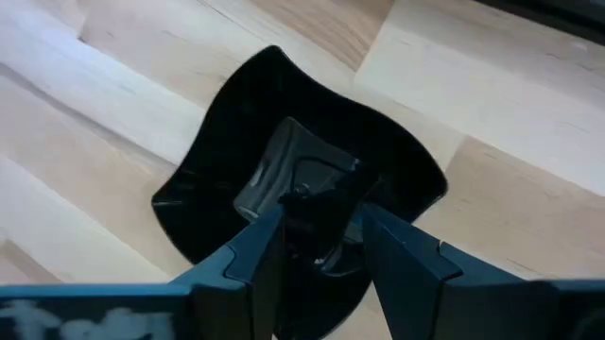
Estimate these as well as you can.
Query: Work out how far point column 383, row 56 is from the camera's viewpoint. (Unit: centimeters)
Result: 14.0
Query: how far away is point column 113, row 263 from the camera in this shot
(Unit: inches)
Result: 6.9
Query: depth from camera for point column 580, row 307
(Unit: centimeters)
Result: 3.5
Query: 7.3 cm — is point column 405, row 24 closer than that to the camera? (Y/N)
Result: N
